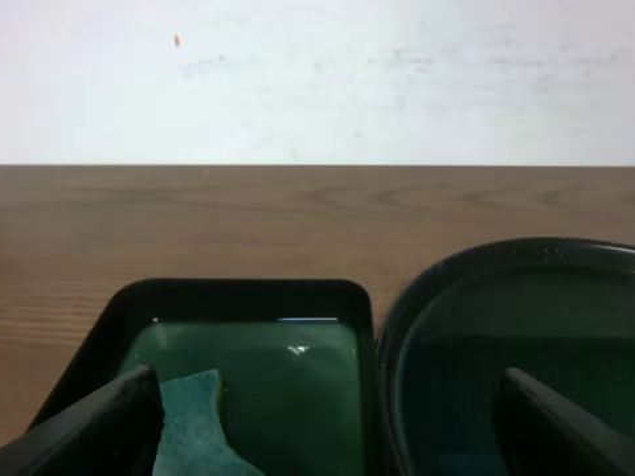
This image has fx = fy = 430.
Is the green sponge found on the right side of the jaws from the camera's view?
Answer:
no
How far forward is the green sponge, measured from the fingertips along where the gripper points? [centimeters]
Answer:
7.8 cm
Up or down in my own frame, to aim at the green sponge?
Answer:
down
